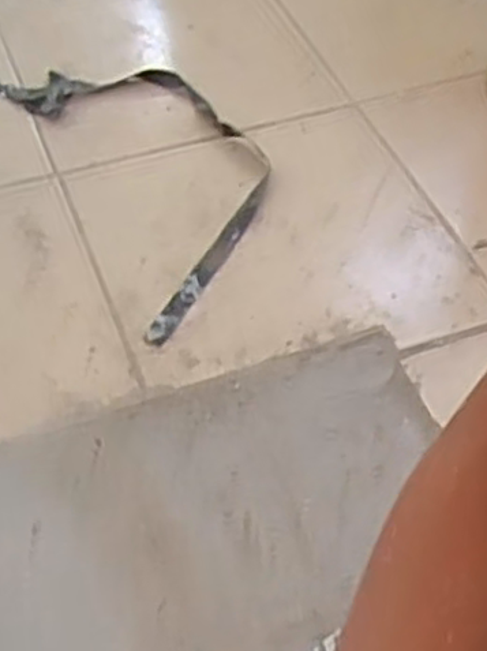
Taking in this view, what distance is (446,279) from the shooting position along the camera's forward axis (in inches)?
29.20

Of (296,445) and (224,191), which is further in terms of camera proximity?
(224,191)

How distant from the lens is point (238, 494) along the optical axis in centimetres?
61.7

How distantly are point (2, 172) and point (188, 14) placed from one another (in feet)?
0.987

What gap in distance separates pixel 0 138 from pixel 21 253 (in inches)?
6.62

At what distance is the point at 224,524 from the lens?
0.603m

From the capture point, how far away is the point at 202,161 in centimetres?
85.2

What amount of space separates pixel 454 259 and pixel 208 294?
212mm

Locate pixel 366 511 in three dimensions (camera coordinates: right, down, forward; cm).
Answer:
(8.4, 12.8, 60.6)

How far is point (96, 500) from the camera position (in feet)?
2.016

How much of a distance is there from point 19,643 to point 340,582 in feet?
0.675

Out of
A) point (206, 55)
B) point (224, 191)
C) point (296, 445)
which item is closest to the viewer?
point (296, 445)

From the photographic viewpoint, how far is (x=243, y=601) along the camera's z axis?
56.2 centimetres

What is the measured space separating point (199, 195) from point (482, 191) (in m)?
0.260

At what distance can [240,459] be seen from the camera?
0.635 m

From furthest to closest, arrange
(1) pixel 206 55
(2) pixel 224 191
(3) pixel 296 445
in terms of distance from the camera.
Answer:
(1) pixel 206 55
(2) pixel 224 191
(3) pixel 296 445

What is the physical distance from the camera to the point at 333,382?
0.675 metres

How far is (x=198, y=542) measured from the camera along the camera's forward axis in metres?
0.593

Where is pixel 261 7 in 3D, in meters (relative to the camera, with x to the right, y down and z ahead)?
(0.021, -0.369, 1.061)

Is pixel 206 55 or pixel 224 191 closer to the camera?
pixel 224 191

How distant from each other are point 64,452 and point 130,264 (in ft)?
0.634

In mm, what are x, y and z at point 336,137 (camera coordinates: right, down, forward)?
(91, -182, 879)
